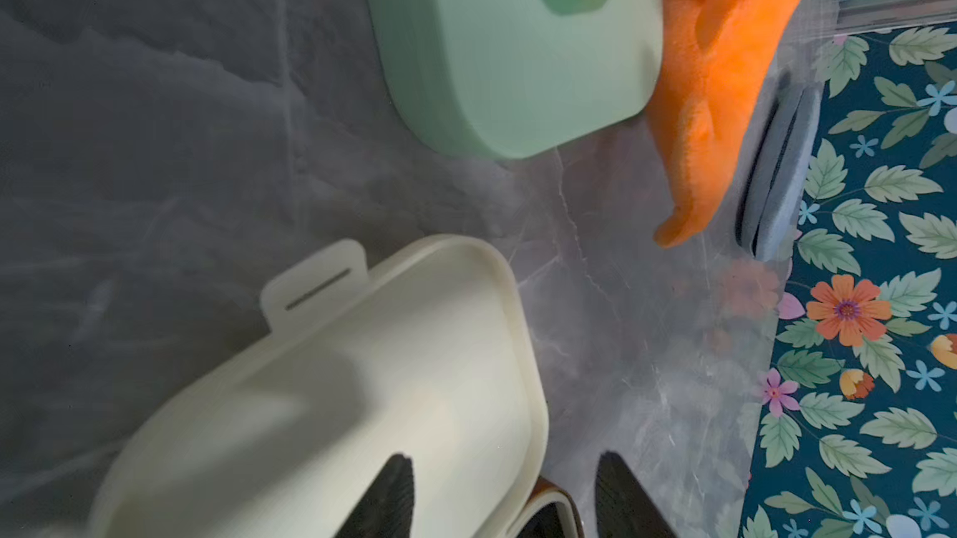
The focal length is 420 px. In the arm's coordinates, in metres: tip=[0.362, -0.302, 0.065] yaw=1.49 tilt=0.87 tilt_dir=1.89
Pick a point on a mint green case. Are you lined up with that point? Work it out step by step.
Mint green case: at (483, 22)
Going straight down, the gripper lands at: (400, 398)
Offset right in the picture: about 0.009 m
Offset up in the picture: about 0.096 m
Picture right, in the arm's axes = (cos(yaw), sin(yaw)) = (cos(1.49), sin(1.49)) = (0.081, 0.997)
Picture up, in the arm's axes = (-sin(yaw), cos(yaw)) = (-0.997, 0.081)
Move = offset right * picture right + offset up * picture up = 0.009 * (0.081, 0.997) + 0.096 * (-0.997, 0.081) = (-0.095, 0.017) m
Goal = tip + move = (0.362, -0.302) + (-0.095, 0.017) = (0.267, -0.285) m
Distance to move = sqrt((-0.095)^2 + 0.017^2) = 0.097 m
Lined up (within 0.02 m)? 0.097 >= 0.02, so no
